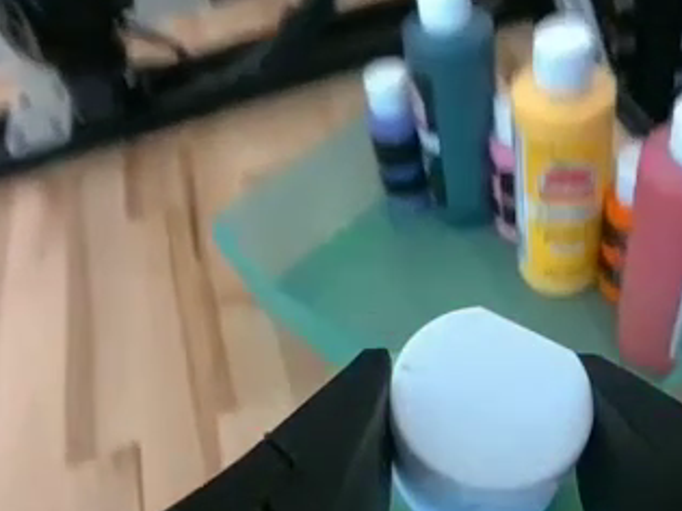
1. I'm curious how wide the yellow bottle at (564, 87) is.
5 cm
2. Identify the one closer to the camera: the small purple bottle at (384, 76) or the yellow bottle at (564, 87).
the yellow bottle
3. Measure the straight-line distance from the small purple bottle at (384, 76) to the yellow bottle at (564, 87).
13 cm
